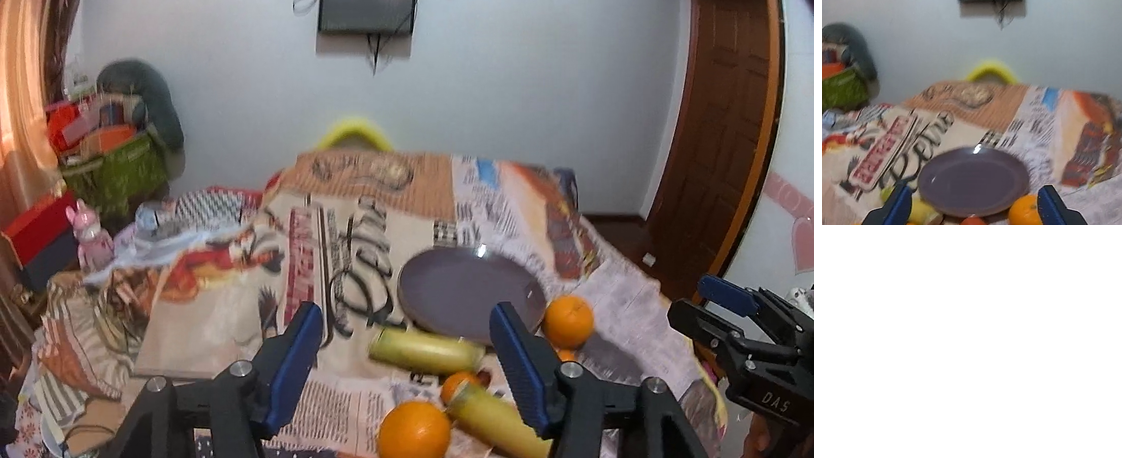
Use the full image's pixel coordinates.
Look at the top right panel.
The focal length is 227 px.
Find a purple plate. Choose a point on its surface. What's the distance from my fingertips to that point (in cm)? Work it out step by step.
Where the fingertips would meet: at (974, 196), depth ≈ 12.9 cm
Purple plate: at (972, 180), depth ≈ 39.5 cm
Forward = object depth − fingertip depth = 39.5 − 12.9 = 26.6 cm
Right of the fingertips ≈ -0.1 cm
Down from the fingertips ≈ 4.6 cm
Distance = √(forward² + right² + down²) = √(26.6² + (-0.1)² + 4.6²) = 27.0 cm
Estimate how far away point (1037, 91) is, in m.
0.70
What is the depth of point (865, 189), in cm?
38.6
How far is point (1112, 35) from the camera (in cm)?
111.7
